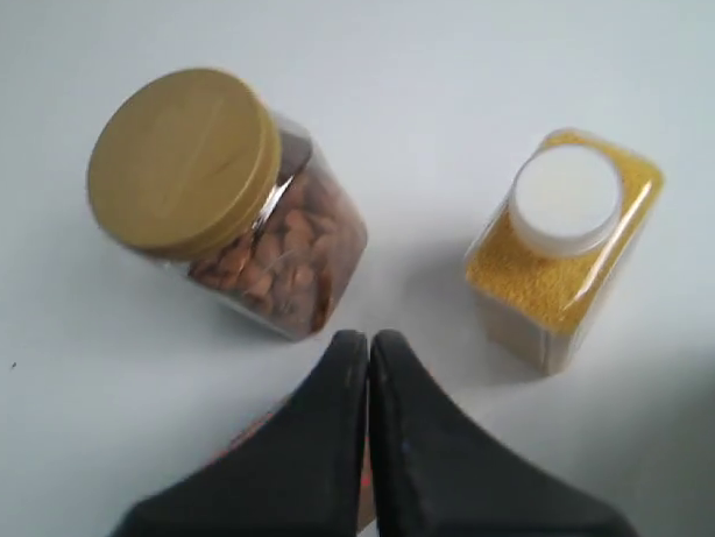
line length the surface at column 363, row 71 to the surface at column 43, row 497 - 0.38 m
distance from the surface at column 141, row 367 to the surface at column 216, row 410 - 0.07 m
the surface at column 43, row 497 depth value - 0.41 m
the surface at column 181, row 261 compared to the surface at column 363, row 71, nearer - The surface at column 181, row 261
